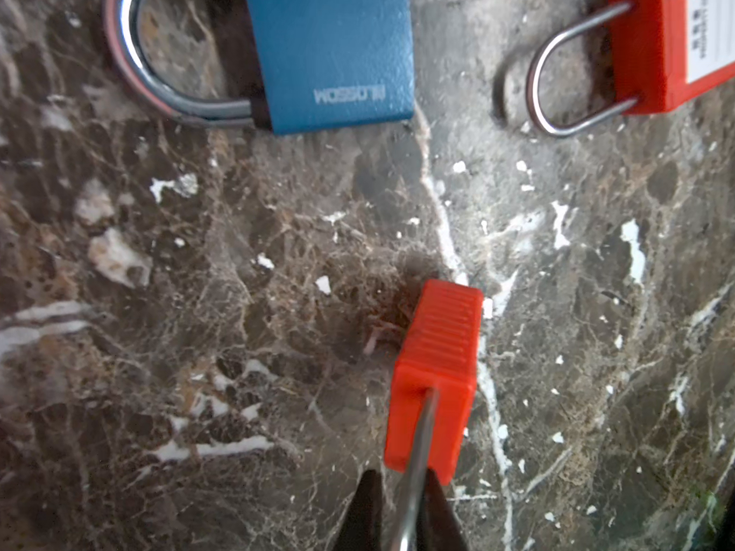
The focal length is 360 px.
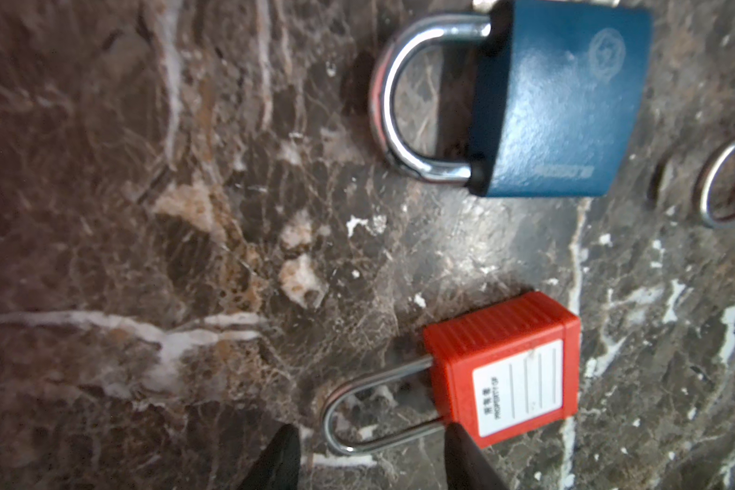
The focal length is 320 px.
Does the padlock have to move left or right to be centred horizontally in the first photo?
left

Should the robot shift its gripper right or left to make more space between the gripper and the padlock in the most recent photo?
left

